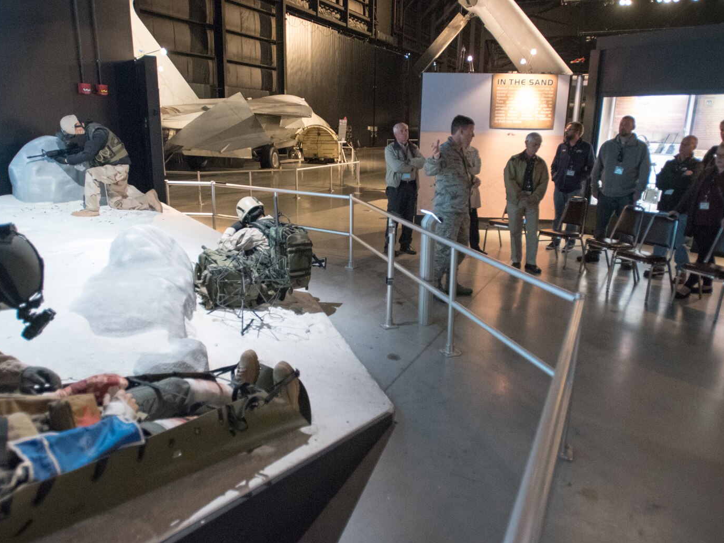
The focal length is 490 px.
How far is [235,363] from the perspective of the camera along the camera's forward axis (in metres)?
3.29

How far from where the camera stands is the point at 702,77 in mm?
6879

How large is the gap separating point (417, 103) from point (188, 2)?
20844 mm

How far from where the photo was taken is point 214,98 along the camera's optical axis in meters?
16.4

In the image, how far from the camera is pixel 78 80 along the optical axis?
7219 mm

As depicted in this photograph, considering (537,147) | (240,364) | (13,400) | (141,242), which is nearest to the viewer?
(13,400)

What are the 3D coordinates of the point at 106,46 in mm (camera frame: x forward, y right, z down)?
(7561, -4000, -3511)

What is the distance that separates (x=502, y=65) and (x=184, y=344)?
3786cm

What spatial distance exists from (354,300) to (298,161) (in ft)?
52.5

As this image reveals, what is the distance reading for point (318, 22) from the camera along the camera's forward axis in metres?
22.3

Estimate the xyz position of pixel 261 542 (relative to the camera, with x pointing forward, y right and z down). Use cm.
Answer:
(208, -43, 114)

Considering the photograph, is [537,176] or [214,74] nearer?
[537,176]

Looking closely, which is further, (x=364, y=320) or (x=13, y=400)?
(x=364, y=320)

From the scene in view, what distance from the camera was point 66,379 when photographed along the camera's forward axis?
2780mm

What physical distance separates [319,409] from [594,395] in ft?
5.77

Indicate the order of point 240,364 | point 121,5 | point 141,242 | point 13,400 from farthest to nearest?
point 121,5 → point 141,242 → point 240,364 → point 13,400

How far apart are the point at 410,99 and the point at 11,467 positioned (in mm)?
34111

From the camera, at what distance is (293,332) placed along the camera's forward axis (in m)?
3.84

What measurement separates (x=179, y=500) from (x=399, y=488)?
1.01 m

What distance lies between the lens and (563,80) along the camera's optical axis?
7781 millimetres

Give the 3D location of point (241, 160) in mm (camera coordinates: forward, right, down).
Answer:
(17887, -4424, -4064)

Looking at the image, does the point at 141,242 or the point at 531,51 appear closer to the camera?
the point at 141,242

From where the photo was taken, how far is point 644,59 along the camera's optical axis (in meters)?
7.32
